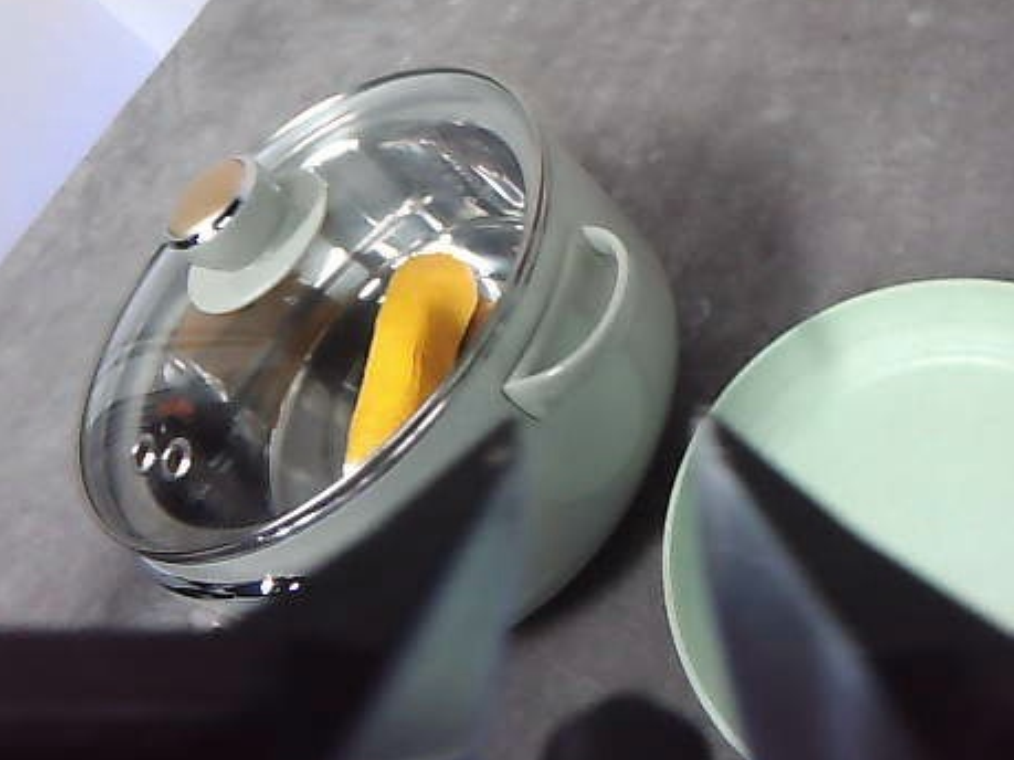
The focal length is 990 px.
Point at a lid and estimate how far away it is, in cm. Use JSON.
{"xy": [228, 374], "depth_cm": 49.7}
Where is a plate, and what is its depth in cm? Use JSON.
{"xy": [995, 429], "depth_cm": 37.5}
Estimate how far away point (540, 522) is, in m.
0.38
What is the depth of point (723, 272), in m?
0.50
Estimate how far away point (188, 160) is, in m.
0.90
